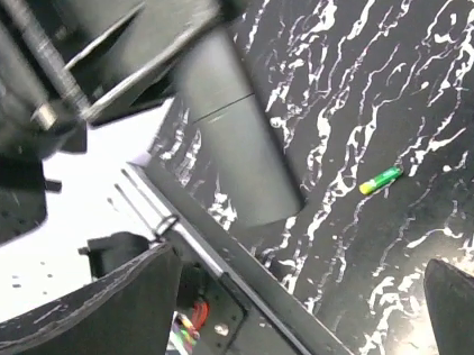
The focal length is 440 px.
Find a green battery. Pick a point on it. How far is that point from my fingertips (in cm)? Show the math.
Where the fingertips would meet: pixel (299, 273), depth ≈ 14.9 cm
Green battery: pixel (391, 174), depth ≈ 42.5 cm
Ahead = object depth - fingertip depth = 42.5 - 14.9 = 27.6 cm
Right of the fingertips ≈ 8.6 cm
Down from the fingertips ≈ -5.9 cm
Distance = sqrt(ahead^2 + right^2 + down^2) = sqrt(27.6^2 + 8.6^2 + (-5.9)^2) = 29.5 cm
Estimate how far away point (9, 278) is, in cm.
42.4
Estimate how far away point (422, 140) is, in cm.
41.9
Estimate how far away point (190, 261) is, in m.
0.591
